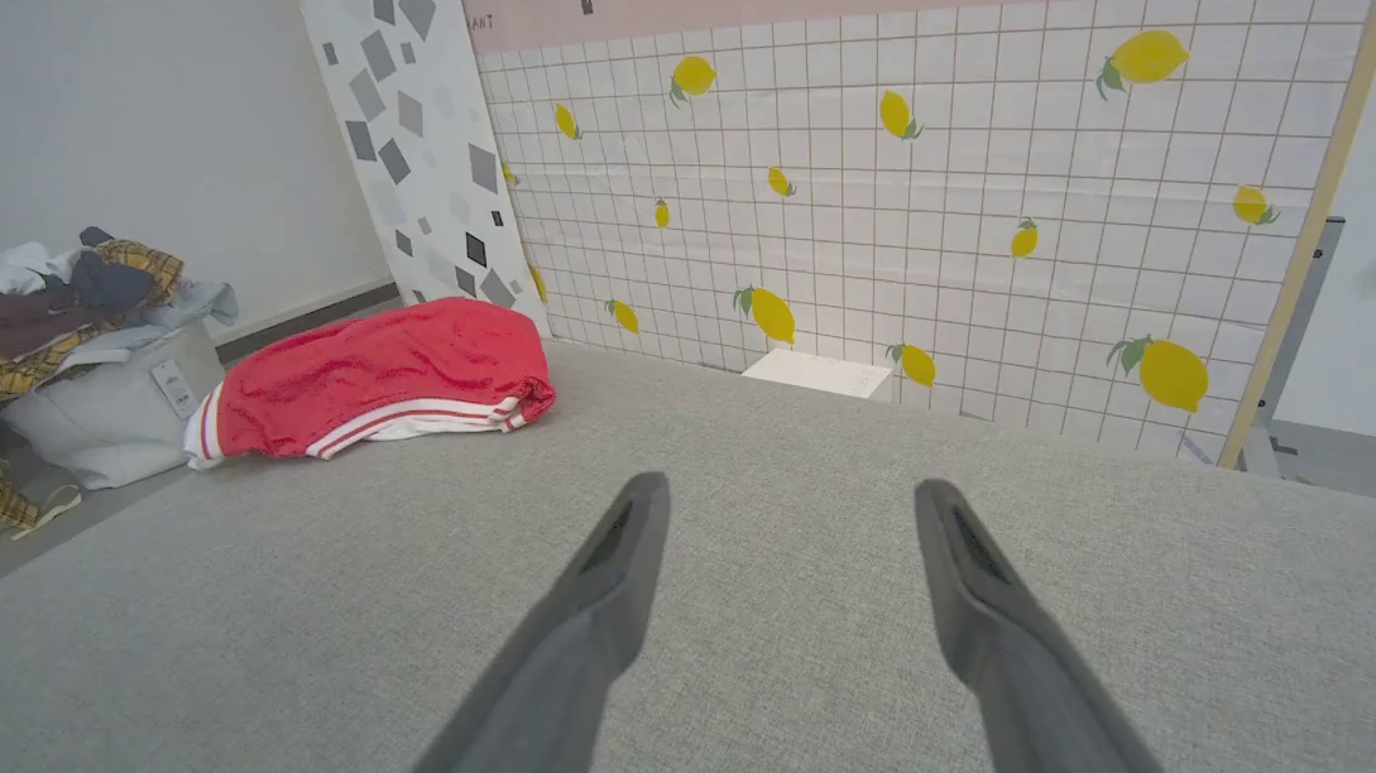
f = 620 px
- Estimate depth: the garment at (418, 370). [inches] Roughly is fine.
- 18 in
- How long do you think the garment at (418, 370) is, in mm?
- 232 mm
